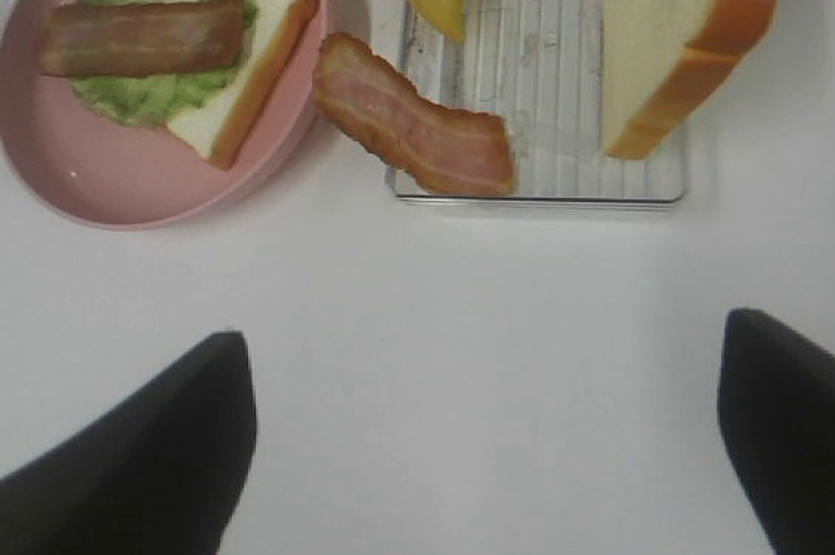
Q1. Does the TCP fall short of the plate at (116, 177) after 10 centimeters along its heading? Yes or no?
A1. yes

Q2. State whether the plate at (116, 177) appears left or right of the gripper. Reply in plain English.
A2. Left!

